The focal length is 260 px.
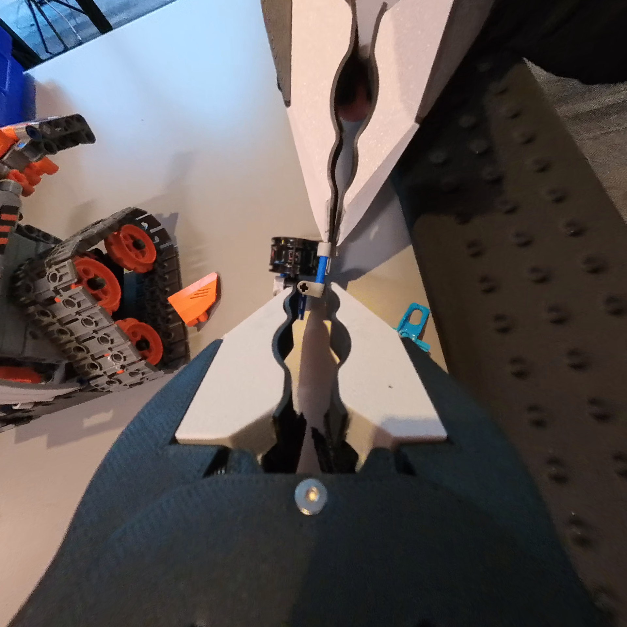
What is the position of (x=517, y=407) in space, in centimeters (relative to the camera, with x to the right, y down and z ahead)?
(9.3, 4.3, 12.0)

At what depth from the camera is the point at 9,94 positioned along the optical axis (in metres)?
0.326

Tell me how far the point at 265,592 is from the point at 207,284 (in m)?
0.181

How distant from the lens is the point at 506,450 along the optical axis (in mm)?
60

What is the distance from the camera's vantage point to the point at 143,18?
1.139 ft

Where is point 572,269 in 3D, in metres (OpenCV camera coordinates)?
(0.128, -0.022, 0.130)

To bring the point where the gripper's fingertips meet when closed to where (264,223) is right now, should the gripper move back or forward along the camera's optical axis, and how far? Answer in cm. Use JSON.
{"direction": "forward", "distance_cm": 5.6}

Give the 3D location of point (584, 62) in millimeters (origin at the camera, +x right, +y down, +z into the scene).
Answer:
(181, -168, 176)

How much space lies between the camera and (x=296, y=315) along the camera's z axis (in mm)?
128

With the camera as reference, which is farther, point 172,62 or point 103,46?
point 103,46

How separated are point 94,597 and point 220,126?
1.024 feet

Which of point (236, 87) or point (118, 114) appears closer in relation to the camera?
point (236, 87)

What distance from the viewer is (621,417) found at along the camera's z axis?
0.110 m

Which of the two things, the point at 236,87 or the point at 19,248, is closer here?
the point at 19,248

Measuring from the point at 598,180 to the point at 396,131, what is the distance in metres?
0.120

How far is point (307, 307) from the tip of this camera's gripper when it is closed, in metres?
0.030

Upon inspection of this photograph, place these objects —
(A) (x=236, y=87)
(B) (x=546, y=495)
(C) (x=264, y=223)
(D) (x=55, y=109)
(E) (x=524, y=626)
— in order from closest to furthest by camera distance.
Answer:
(E) (x=524, y=626) → (B) (x=546, y=495) → (C) (x=264, y=223) → (A) (x=236, y=87) → (D) (x=55, y=109)

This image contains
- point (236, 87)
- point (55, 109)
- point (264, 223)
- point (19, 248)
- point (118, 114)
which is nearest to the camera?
point (19, 248)

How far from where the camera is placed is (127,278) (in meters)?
0.220

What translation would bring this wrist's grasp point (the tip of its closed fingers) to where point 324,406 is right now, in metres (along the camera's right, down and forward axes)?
(0.006, 0.071, 0.007)

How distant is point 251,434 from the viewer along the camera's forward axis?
6.5cm

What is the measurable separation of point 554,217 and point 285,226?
0.162m

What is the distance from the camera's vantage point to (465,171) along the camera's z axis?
158mm

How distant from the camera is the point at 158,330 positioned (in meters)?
0.191

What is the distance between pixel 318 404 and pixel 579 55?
283mm

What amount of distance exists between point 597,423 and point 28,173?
0.307 meters

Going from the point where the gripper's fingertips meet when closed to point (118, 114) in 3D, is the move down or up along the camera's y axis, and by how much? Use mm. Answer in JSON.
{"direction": "up", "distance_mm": 209}
